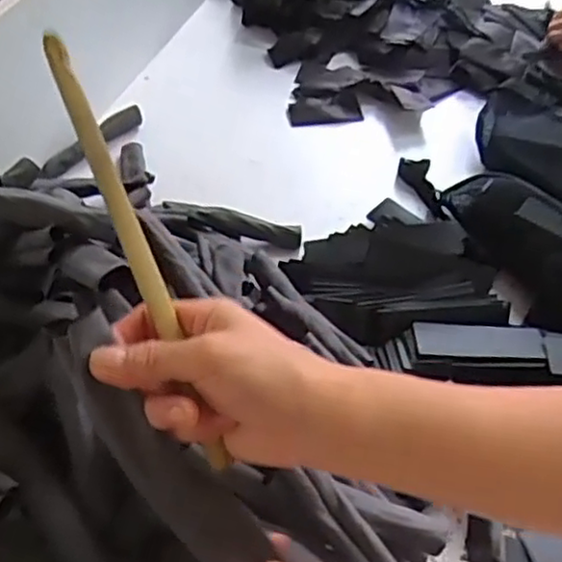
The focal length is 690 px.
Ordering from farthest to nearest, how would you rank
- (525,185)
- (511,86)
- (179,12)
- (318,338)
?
(179,12), (511,86), (525,185), (318,338)

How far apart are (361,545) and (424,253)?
0.37 metres

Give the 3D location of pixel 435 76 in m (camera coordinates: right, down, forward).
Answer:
(0.262, -0.347, 1.172)

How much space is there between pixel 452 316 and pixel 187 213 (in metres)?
0.36

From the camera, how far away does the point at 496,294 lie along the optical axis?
84.2 centimetres

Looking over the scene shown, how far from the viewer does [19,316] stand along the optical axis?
58.5 centimetres

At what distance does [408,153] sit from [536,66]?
0.29m

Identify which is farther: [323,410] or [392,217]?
[392,217]

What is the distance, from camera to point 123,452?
1.172ft

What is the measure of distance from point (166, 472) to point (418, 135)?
0.85 metres

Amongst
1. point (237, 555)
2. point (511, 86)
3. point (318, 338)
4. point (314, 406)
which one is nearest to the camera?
point (314, 406)

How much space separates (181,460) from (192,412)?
0.05m

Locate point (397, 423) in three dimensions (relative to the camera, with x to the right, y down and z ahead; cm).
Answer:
(5.9, 7.2, 35.0)

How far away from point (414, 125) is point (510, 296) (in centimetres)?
36.9

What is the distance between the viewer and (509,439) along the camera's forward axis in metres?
0.37

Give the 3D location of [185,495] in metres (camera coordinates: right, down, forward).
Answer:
(-0.051, 0.114, 0.366)

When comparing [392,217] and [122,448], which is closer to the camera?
[122,448]

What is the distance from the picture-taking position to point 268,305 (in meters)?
0.77

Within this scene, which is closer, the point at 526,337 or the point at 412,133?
the point at 526,337

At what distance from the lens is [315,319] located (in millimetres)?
771

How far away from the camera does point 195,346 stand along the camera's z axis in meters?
0.35

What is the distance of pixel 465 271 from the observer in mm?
822

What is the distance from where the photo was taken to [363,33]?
1.21m
